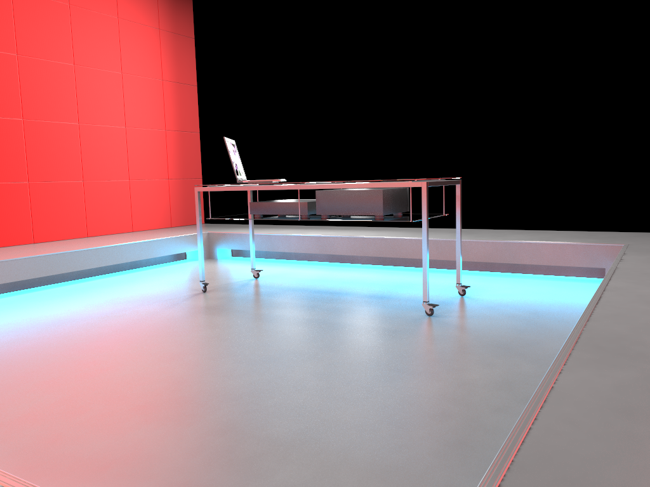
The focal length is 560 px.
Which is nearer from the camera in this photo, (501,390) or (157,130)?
(501,390)

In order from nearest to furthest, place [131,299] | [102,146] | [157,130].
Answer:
1. [131,299]
2. [102,146]
3. [157,130]

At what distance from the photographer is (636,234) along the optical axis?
13.0 ft

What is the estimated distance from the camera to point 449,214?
4812 millimetres

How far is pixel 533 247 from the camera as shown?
371 centimetres

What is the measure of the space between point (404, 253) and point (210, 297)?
1.51 metres

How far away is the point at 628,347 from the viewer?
144 cm

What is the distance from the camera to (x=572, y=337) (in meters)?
1.53

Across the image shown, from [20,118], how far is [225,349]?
3234 millimetres

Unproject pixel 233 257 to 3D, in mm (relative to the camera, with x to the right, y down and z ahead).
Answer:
(-857, 128, 5297)

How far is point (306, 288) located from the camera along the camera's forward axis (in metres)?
3.67

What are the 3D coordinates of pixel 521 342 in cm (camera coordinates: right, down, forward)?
(82, 41, 235)

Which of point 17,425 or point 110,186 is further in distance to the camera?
point 110,186

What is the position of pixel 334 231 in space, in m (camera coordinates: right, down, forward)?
(0.08, -0.10, 4.86)

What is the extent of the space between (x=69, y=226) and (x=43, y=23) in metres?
1.68

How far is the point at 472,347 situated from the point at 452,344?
0.09m

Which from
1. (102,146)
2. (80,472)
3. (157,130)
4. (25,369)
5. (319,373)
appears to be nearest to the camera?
(80,472)

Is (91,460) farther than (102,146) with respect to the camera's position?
No

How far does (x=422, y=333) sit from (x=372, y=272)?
1.69m

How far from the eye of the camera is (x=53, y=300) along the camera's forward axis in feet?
11.6

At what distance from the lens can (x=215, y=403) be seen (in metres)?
1.80

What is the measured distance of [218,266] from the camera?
4763 mm

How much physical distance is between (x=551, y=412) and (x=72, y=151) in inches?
187
